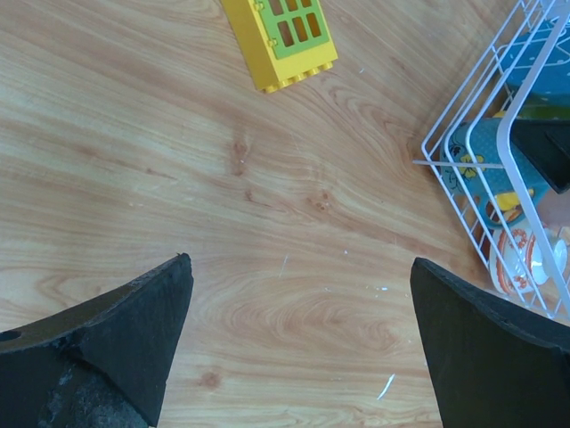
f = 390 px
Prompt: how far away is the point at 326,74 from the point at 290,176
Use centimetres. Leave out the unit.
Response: 10.0

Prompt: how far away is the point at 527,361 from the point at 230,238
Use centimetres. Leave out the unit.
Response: 24.0

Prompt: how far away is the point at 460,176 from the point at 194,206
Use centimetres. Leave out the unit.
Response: 25.6

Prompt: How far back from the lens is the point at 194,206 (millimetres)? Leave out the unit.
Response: 277

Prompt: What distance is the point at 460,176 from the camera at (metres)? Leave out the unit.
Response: 0.371

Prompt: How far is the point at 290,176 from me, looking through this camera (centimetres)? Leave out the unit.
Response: 32.4

